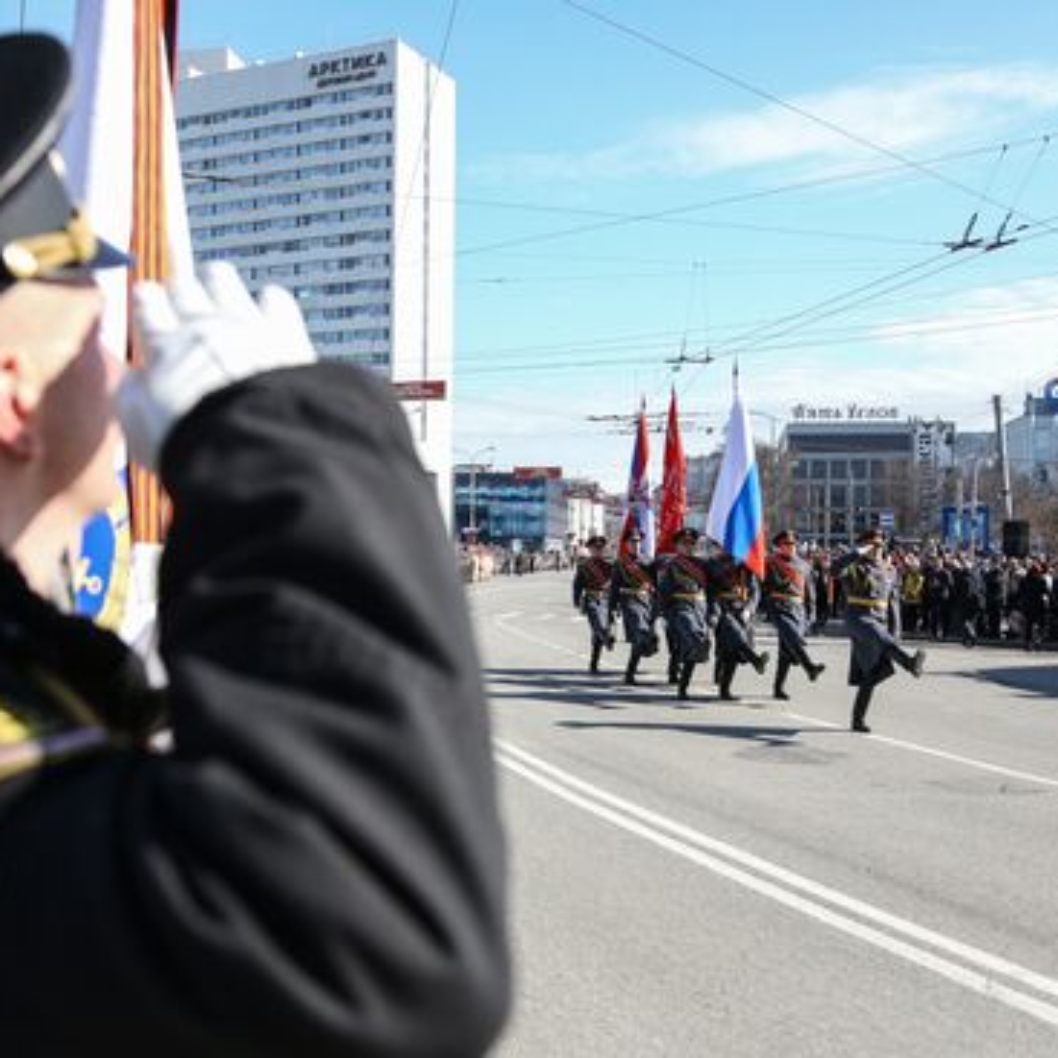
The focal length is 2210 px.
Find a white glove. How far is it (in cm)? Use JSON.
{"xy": [203, 350], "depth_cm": 114.6}
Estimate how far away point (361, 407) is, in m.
1.125
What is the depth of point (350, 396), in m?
1.126
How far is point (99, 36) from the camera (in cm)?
151.8
